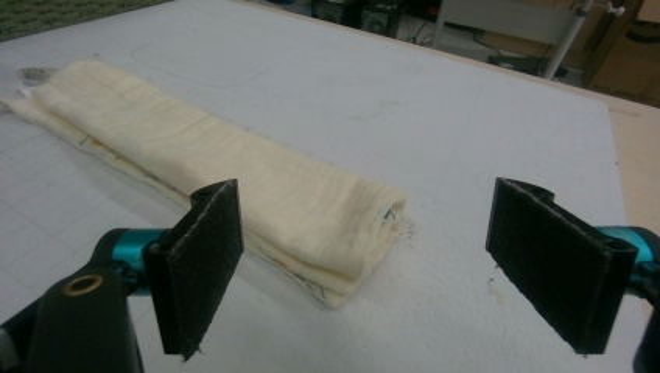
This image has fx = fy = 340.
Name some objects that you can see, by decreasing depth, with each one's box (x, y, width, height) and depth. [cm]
- cardboard box: [481, 0, 132, 70], 199.8 cm
- cardboard box: [584, 17, 76, 90], 175.2 cm
- folded cream cloth: [3, 61, 402, 247], 18.2 cm

